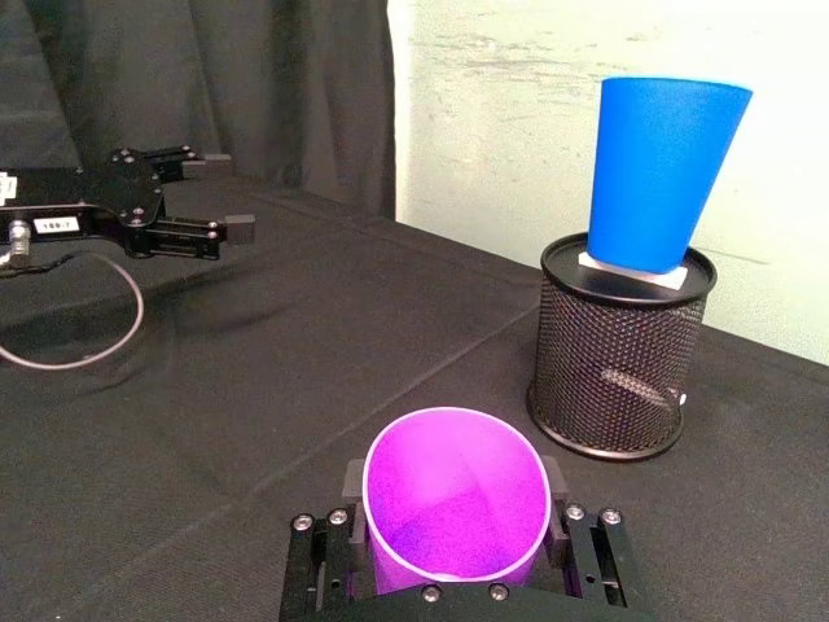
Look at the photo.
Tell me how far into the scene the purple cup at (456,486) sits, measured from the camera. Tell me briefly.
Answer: Looks like 17.0 cm.
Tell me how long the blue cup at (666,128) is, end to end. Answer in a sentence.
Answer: I make the blue cup at (666,128) about 8.3 cm.
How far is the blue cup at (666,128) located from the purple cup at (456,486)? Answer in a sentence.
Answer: They're about 16.7 cm apart.
